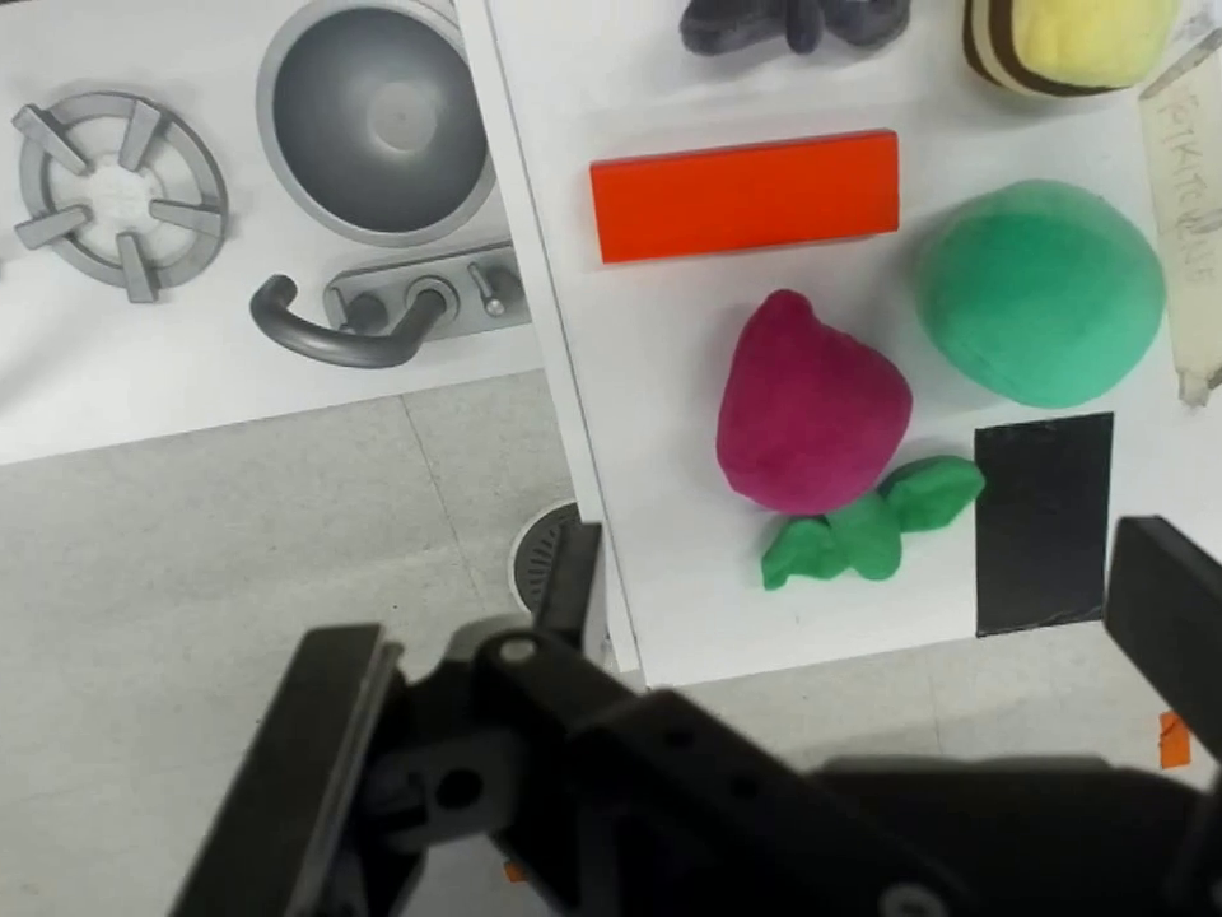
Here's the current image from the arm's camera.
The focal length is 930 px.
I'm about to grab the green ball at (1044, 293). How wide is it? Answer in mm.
65 mm wide.

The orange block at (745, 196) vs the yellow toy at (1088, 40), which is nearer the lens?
Should be the yellow toy.

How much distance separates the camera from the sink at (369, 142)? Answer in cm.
The camera is 66.0 cm from the sink at (369, 142).

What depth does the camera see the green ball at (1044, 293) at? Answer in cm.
Estimated at 25.2 cm.

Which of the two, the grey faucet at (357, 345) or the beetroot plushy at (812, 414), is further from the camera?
Farther: the grey faucet

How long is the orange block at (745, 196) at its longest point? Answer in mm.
I'd guess 91 mm.

